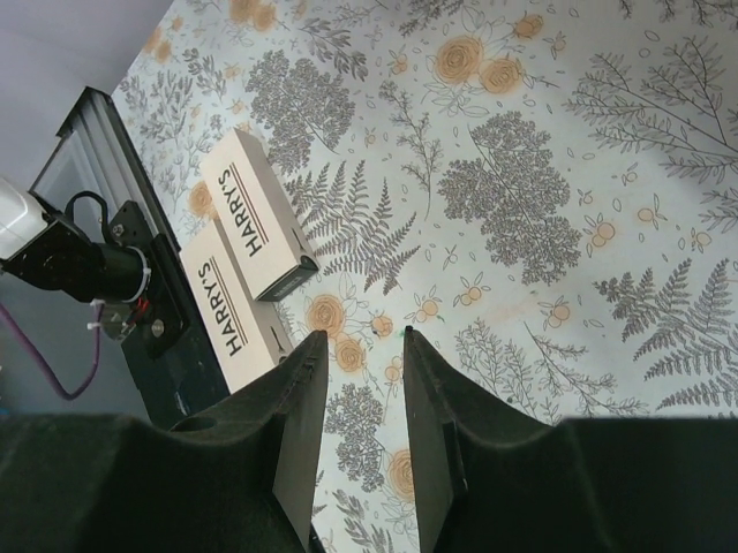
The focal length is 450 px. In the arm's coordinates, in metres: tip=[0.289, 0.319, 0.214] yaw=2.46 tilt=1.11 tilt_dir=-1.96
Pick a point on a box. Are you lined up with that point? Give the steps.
Box: pixel (265, 235)
Where the gripper would land if lowered straight down: (508, 348)
Gap right in the image ≈ -0.195 m
Gap up in the image ≈ 0.098 m
Image right, in the arm's axes = (cos(yaw), sin(yaw)) = (cos(2.46), sin(2.46)) = (-0.777, 0.630)
Image up, in the arm's axes = (-sin(yaw), cos(yaw)) = (-0.630, -0.777)
Move = gap right × image right + gap up × image up = -0.195 × (-0.777, 0.630) + 0.098 × (-0.630, -0.777) = (0.090, -0.199) m
Target = tip + move = (0.289, 0.319) + (0.090, -0.199) = (0.379, 0.120) m
Distance to move = √(0.090² + (-0.199)²) = 0.218 m
Lined up (within 0.02 m)? 0.218 ≥ 0.02, so no
